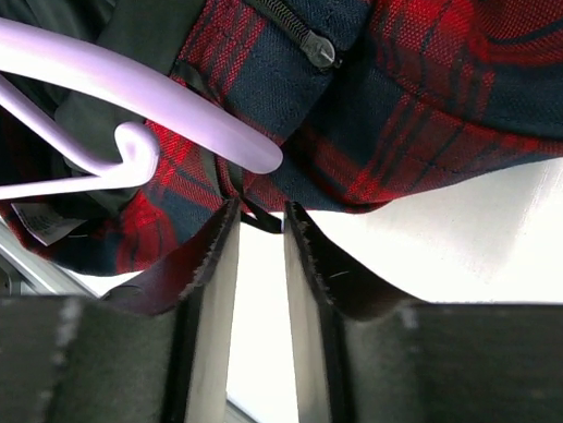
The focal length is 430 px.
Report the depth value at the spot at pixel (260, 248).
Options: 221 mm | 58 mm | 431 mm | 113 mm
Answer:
221 mm
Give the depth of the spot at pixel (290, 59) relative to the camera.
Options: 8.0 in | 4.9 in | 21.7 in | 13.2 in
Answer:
4.9 in
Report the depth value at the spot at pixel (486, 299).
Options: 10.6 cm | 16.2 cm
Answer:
16.2 cm
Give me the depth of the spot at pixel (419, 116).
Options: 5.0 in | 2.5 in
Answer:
5.0 in
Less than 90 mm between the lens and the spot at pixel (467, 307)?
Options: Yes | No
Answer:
Yes
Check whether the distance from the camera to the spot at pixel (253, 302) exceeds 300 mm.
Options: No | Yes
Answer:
No
